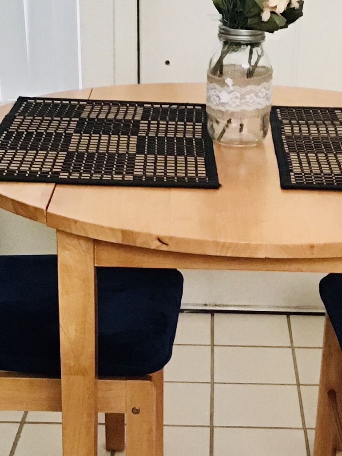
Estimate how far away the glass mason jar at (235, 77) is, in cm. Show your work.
Endpoints: (243, 29), (236, 145)
Actual span ≈ 20.6 cm
Span in the image = √((243 - 236)² + (145 - 29)²) = 116 px
Focal length ≈ 930 px
Distance = focal length × actual span / span in the image = 930 × 20.6 / 116 = 165.2 cm
